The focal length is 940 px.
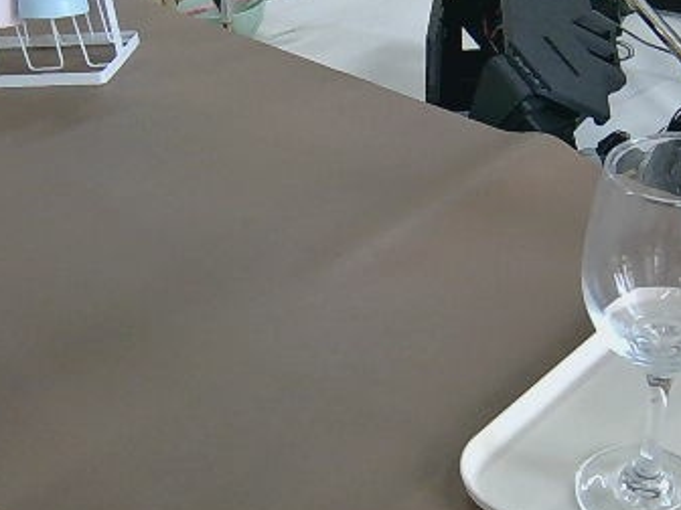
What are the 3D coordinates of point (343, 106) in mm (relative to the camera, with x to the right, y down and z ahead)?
(3, -151, 952)

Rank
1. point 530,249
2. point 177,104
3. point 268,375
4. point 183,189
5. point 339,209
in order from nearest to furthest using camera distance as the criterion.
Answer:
point 268,375
point 530,249
point 339,209
point 183,189
point 177,104

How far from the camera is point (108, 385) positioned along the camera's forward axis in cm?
61.7

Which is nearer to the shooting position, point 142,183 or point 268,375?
point 268,375

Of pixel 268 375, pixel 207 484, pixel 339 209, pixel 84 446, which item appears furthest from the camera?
pixel 339 209

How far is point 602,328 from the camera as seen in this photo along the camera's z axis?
1.380 ft

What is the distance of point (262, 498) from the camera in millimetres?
520

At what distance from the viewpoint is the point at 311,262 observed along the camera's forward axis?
0.718 m

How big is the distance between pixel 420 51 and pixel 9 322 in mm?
810

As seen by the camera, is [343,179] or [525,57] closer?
[343,179]

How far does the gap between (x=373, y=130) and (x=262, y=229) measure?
18.9 cm

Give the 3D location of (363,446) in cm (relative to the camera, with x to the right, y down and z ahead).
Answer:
(1.4, 11.2, 54.7)

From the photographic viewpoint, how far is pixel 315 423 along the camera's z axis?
22.29 inches

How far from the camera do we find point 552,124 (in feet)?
3.090

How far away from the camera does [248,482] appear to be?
531 millimetres

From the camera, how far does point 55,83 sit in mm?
1077

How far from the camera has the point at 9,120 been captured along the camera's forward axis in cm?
100.5

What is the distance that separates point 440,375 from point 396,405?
0.039 m

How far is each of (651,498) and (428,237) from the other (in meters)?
0.297

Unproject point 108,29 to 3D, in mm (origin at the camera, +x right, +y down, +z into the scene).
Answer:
(-278, -271, 1133)

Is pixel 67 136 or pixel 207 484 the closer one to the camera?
pixel 207 484

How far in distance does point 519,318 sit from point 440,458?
0.140m

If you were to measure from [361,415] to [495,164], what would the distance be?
32.9 cm
